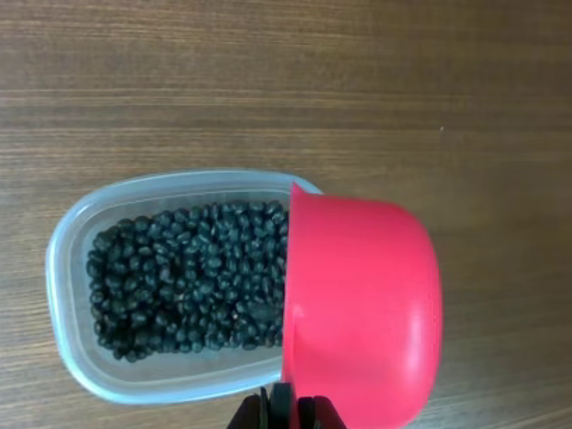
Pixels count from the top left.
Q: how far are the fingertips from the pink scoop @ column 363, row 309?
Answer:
4.8 cm
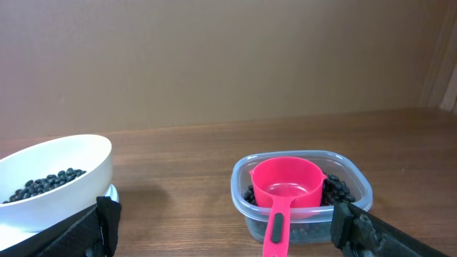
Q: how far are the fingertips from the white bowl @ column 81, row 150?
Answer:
38.6 cm
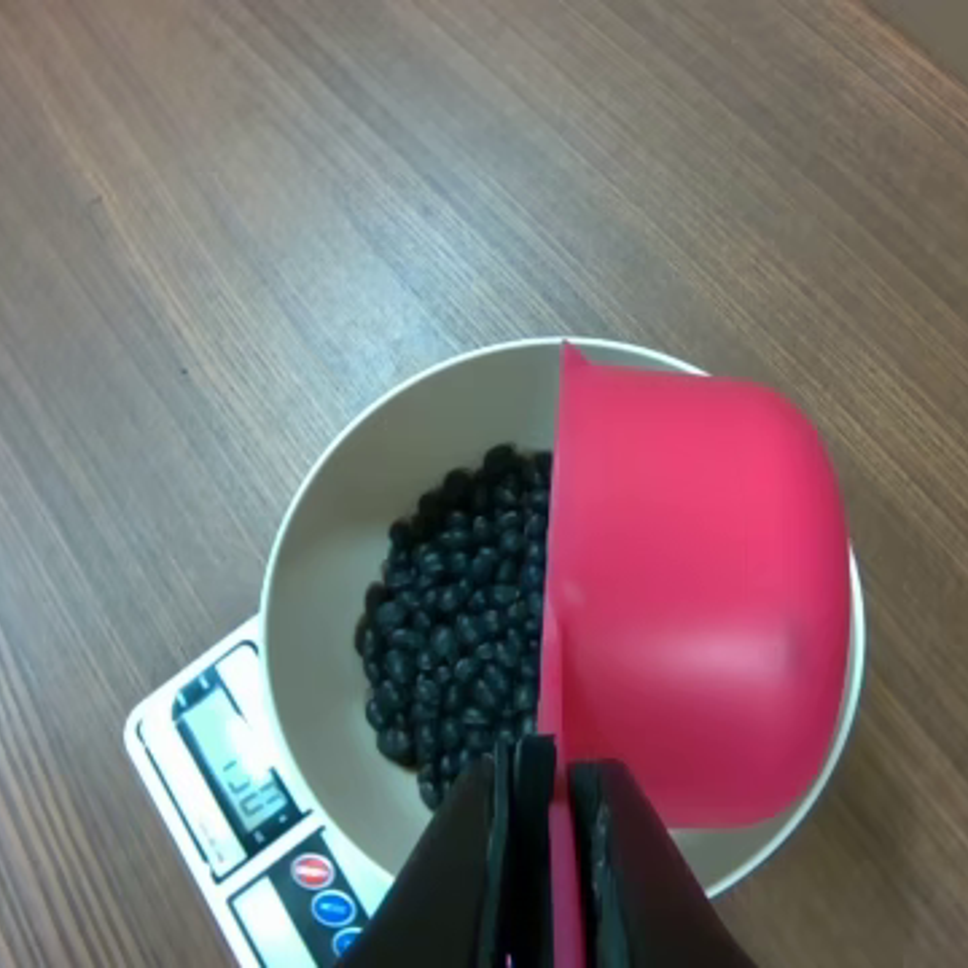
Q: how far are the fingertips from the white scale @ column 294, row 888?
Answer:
24.7 cm
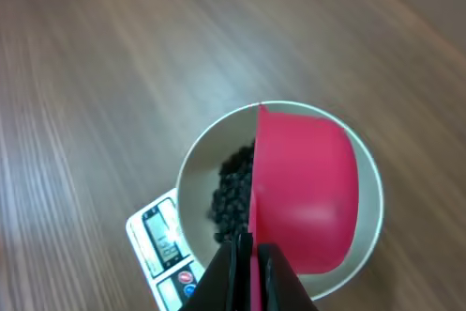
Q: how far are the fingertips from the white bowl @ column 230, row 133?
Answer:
20.6 cm
